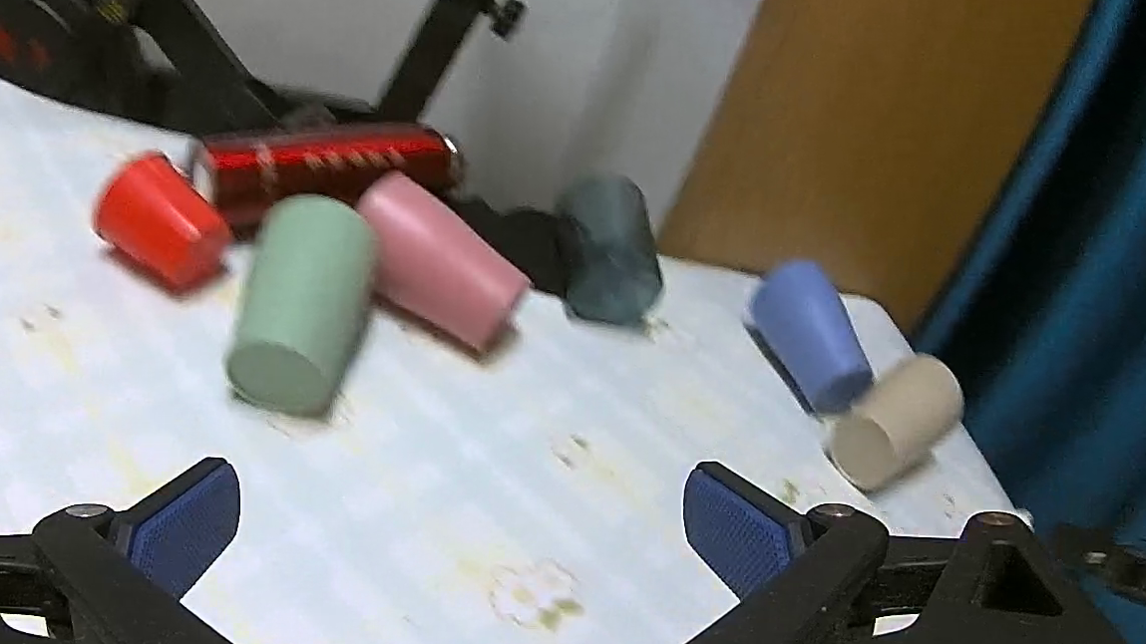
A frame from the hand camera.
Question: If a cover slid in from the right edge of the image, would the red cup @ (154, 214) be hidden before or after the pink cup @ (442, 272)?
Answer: after

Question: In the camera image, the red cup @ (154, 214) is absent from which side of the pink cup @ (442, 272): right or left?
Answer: right

